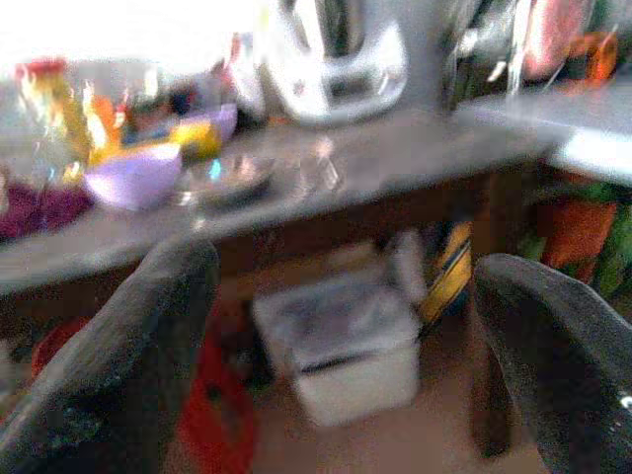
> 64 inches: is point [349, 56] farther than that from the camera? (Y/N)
N.
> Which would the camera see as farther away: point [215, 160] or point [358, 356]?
Point [358, 356].
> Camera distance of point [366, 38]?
Approximately 33 inches.
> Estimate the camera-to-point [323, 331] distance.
Approximately 36 inches.
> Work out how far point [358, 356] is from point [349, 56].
Approximately 25 inches.
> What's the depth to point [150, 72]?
Approximately 37 inches.
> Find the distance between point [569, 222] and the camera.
Approximately 38 inches.
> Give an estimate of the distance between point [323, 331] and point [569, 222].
Approximately 26 inches.
